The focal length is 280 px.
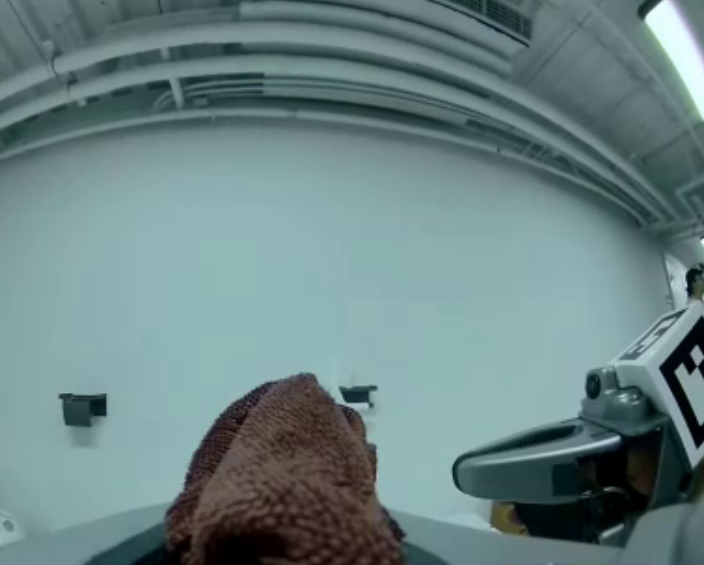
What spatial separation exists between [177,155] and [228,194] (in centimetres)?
37.1

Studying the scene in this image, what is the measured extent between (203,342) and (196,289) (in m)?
0.23

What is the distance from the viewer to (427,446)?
1173mm

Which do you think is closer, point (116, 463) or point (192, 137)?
point (116, 463)

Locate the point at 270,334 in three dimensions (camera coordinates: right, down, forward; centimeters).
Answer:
(-32.3, 20.5, 109.2)

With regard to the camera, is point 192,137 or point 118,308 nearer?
point 118,308

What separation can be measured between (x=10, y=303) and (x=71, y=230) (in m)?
0.49

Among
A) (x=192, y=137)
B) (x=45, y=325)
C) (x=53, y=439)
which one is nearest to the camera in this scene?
(x=53, y=439)

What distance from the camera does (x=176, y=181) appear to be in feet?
3.88

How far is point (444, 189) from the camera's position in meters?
1.69

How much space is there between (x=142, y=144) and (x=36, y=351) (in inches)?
46.68

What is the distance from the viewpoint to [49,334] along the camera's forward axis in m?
0.75

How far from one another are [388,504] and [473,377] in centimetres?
73.4

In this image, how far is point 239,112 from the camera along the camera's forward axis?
1362 millimetres

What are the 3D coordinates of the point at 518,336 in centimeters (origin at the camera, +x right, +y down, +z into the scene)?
(94.7, 25.4, 156.1)

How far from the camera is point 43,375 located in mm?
679

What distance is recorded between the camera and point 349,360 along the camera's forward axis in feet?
3.84

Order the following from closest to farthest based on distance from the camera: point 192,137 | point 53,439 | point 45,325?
point 53,439 < point 45,325 < point 192,137

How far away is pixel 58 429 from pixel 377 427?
1.43 meters

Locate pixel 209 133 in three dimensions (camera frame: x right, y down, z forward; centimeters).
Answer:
(-67.8, -82.7, 133.0)

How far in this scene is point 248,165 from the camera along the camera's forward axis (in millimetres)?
1329

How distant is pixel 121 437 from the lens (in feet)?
2.41
